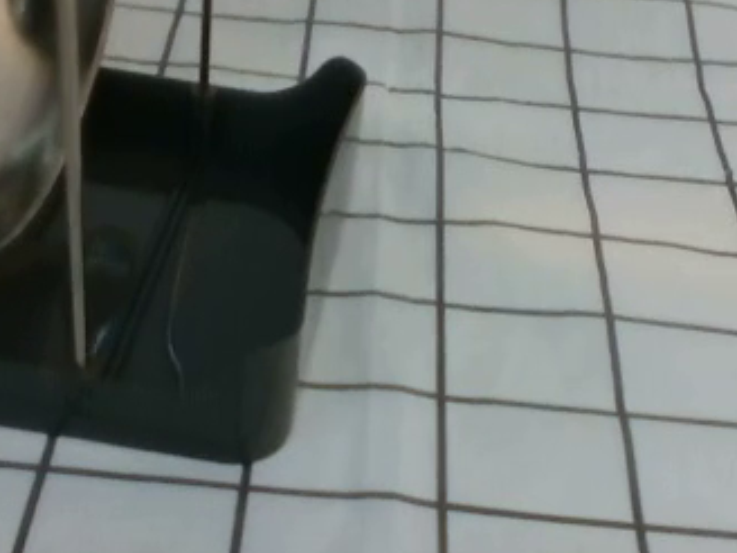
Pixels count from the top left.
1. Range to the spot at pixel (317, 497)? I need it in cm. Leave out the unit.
33.3
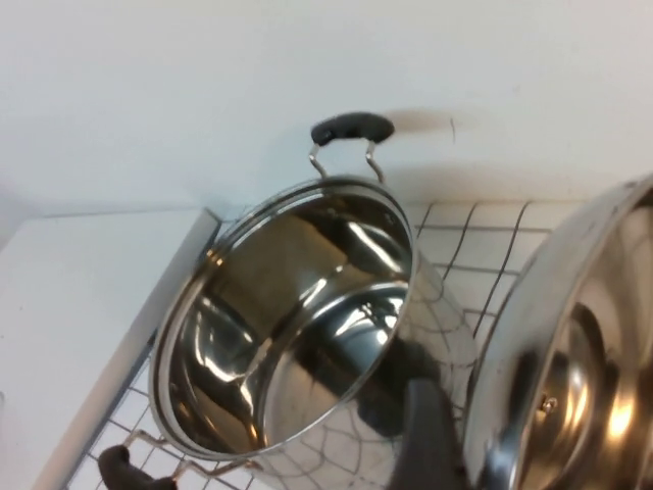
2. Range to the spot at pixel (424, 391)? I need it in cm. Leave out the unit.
10.8
